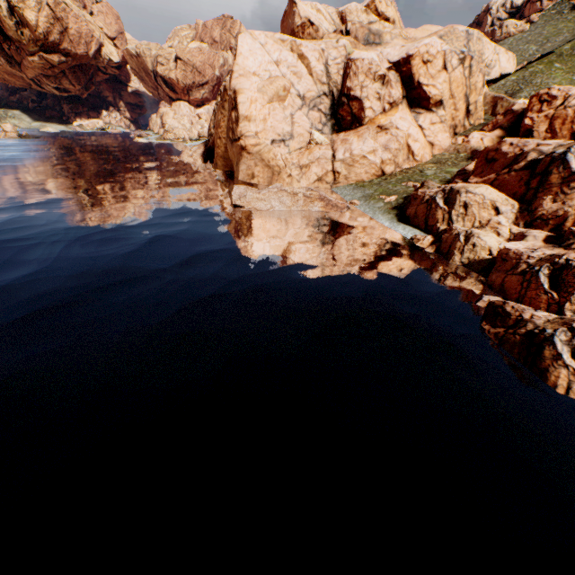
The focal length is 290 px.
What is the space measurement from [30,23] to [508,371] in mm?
120284

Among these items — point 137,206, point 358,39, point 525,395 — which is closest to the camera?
point 525,395

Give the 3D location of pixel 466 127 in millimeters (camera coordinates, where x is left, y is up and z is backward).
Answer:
(-31932, 28570, -51219)

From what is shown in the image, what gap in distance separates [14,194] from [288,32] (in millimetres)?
53923

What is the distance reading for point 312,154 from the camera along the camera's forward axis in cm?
4378

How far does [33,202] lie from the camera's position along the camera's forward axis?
26.7m

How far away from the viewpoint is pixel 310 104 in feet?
157

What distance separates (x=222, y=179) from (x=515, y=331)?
40062mm

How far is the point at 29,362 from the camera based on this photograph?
34.2 ft

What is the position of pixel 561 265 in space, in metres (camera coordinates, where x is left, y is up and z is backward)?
(-14.19, 1.14, -14.87)

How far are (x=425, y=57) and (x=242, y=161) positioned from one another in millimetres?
31870

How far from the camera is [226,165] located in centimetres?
4931

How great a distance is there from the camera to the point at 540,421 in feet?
31.9

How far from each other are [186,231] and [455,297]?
19.6m

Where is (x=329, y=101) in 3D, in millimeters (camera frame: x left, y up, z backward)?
(-7066, 31530, -48625)

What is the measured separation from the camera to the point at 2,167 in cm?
3916

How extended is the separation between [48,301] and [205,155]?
49168 millimetres

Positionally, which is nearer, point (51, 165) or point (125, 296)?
point (125, 296)

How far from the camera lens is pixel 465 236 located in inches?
824

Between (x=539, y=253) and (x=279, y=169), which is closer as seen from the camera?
(x=539, y=253)

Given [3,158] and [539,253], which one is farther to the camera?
[3,158]

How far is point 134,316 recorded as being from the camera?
13148 mm

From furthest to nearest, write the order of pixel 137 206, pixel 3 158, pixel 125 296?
pixel 3 158
pixel 137 206
pixel 125 296
